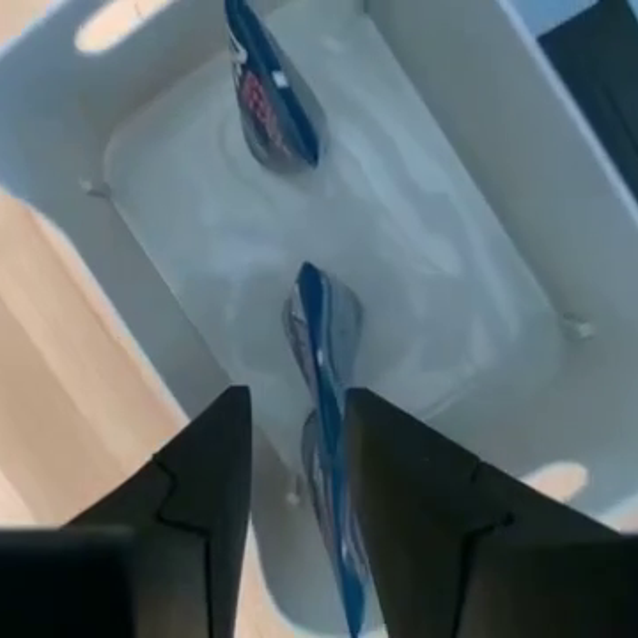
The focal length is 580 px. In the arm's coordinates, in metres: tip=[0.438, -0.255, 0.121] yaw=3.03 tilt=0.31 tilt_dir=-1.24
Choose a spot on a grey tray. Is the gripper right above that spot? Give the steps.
Grey tray: pixel (606, 383)
Spot straight below the gripper: (309, 380)
Gap right in the image ≈ 0.096 m
Gap up in the image ≈ -0.010 m
Image right, in the arm's axes = (cos(yaw), sin(yaw)) = (cos(3.03), sin(3.03)) = (-0.994, 0.111)
Image up, in the arm's axes = (-sin(yaw), cos(yaw)) = (-0.111, -0.994)
Move = gap right × image right + gap up × image up = 0.096 × (-0.994, 0.111) + (-0.010) × (-0.111, -0.994) = (-0.094, 0.021) m
Target = tip + move = (0.438, -0.255) + (-0.094, 0.021) = (0.344, -0.234) m
Distance to move = √((-0.094)² + 0.021²) = 0.096 m
Lined up (within 0.02 m)? 0.096 ≥ 0.02, so no
